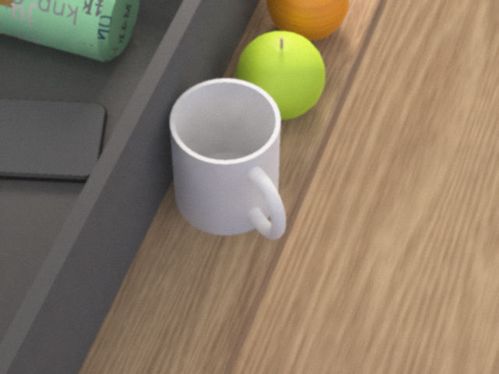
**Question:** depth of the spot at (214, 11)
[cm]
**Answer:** 97 centimetres.

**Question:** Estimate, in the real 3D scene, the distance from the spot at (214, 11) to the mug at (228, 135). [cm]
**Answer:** 9 centimetres.

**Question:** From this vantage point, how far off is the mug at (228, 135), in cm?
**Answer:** 98 centimetres.

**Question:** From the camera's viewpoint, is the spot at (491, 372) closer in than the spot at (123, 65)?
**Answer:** No.

